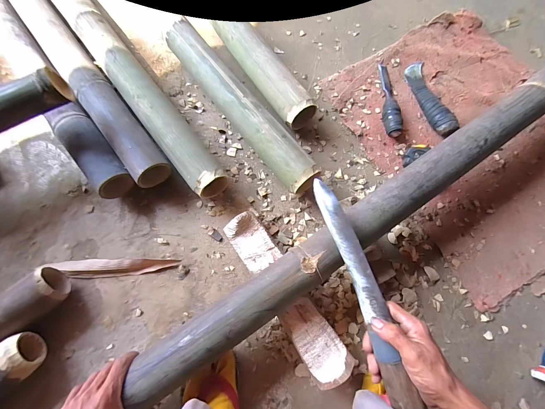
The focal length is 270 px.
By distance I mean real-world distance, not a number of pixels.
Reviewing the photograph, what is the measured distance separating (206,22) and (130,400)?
760 mm

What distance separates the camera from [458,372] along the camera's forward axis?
471 mm

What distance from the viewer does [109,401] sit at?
0.344 meters

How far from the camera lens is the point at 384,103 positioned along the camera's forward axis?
1.938 ft

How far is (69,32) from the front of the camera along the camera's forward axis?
0.565 meters

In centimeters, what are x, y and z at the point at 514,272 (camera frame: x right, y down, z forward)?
(45.4, 12.8, 50.9)

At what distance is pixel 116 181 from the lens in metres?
0.499

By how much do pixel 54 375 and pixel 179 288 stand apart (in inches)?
9.56

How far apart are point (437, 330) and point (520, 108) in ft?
1.363

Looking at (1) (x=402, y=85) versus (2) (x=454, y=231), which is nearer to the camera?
(2) (x=454, y=231)

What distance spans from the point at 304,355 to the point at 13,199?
24.25 inches

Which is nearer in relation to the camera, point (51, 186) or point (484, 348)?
point (484, 348)

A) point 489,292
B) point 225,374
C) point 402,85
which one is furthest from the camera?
point 402,85

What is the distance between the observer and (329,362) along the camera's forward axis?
431 millimetres

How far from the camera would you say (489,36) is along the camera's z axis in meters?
0.660

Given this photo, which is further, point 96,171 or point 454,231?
point 454,231

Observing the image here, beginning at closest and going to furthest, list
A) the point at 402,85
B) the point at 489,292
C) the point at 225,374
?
the point at 225,374 → the point at 489,292 → the point at 402,85

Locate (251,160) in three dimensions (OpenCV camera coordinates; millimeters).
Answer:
(-44, -92, 573)

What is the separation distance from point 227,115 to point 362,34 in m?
0.403

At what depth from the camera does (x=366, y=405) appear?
1.148 feet

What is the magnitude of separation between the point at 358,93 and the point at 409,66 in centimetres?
14.4

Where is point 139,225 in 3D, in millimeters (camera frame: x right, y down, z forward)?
(-261, 42, 533)

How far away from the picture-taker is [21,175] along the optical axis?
1.765ft
